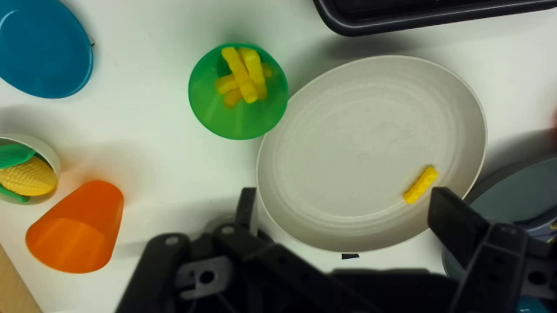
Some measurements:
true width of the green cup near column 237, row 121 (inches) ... 3.2
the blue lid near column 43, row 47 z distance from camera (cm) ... 28.8
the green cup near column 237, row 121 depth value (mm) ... 286
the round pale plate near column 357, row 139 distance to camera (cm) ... 35.9
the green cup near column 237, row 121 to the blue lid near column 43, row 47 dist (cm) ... 18.7
